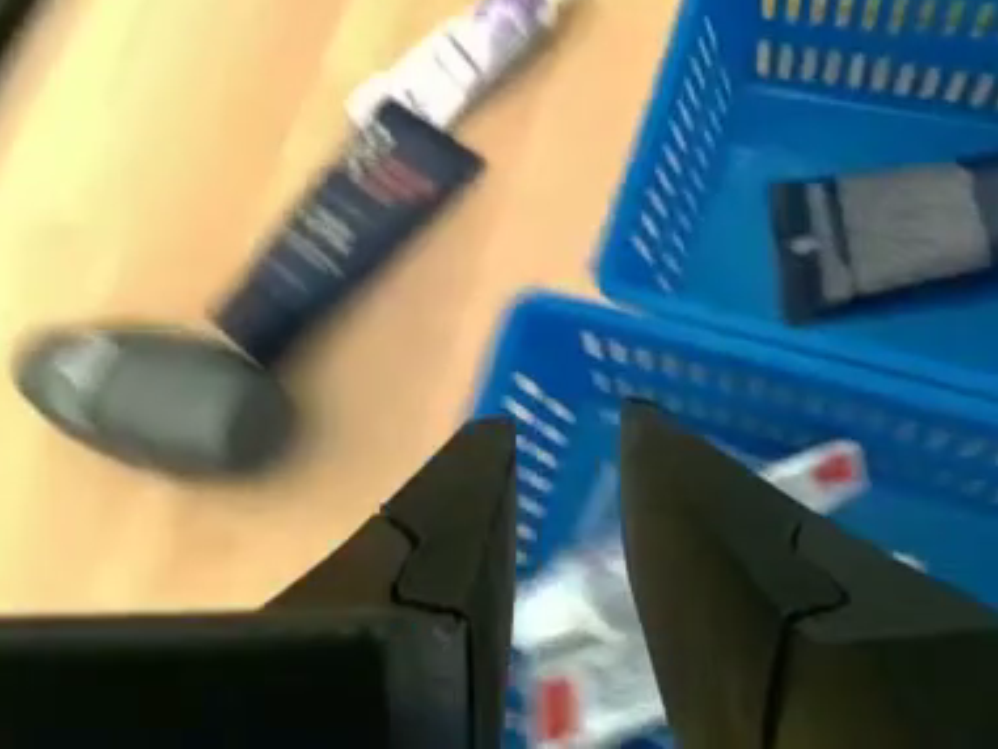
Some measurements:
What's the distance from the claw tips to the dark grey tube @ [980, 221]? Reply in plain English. The distance from the fingertips to the dark grey tube @ [980, 221] is 17.3 centimetres.
